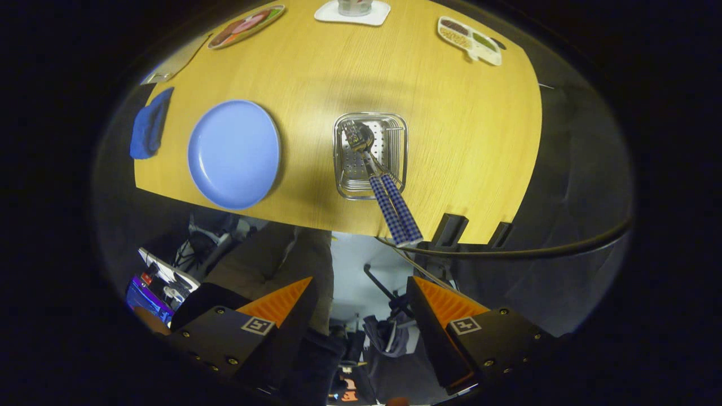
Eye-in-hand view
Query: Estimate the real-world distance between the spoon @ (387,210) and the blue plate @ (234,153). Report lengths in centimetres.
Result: 28.8 centimetres
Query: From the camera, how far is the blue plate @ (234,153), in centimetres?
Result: 25.3 centimetres
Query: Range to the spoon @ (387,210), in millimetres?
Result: 182 millimetres
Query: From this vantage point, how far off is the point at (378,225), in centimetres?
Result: 34.8 centimetres
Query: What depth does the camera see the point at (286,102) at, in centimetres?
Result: 22.9 centimetres
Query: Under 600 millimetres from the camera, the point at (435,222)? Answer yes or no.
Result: yes
